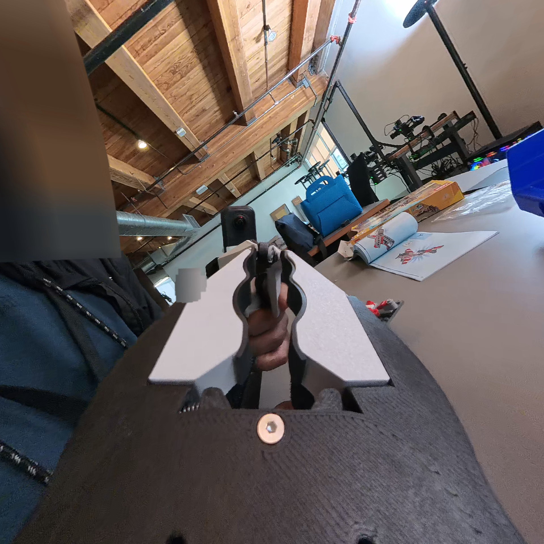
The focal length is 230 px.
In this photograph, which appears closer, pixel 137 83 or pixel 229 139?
pixel 137 83

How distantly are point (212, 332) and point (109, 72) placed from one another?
3711mm

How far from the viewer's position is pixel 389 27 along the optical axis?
9.226 feet

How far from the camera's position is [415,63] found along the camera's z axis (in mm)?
2814

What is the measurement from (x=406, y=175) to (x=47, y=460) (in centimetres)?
411.6

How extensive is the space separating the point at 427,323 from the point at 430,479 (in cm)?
26.0

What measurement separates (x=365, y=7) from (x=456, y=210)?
4162 mm

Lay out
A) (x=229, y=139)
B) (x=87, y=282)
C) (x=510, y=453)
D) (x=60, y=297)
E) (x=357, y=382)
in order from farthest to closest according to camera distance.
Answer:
(x=229, y=139)
(x=87, y=282)
(x=60, y=297)
(x=510, y=453)
(x=357, y=382)

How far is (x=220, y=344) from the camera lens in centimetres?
7.4

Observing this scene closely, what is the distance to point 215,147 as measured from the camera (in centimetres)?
478.1

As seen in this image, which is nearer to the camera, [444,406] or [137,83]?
[444,406]

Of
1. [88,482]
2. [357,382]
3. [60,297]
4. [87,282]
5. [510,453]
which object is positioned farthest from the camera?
[87,282]

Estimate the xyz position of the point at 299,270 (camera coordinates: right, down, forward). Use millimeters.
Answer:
(13, -1, 112)

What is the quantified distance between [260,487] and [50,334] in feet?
0.917

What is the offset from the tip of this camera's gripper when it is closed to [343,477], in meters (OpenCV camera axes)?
(0.015, 0.054, -0.109)

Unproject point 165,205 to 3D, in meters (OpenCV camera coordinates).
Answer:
(-2.301, -1.433, 4.923)

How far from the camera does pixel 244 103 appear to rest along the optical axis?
3963mm

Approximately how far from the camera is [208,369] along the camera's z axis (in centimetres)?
6.6

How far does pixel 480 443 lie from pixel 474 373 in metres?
0.056

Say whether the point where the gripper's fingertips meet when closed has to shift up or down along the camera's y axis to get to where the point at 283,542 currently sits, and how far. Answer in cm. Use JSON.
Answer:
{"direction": "down", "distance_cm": 5.9}

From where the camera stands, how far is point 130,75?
2.333 metres

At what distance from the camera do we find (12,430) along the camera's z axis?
167mm

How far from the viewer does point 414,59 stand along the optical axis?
9.171 feet

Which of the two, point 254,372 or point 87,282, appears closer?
point 87,282

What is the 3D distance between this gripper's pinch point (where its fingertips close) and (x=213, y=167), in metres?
5.378

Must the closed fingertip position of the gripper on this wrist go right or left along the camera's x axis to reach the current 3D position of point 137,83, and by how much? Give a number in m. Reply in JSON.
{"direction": "left", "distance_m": 1.445}

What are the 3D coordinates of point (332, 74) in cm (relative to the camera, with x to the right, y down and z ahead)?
(107.4, -348.3, 403.4)
